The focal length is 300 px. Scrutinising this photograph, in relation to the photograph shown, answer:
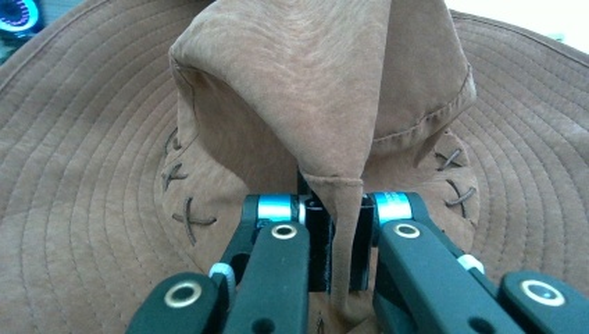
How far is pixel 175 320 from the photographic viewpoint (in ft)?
0.163

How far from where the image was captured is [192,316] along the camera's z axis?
0.050m
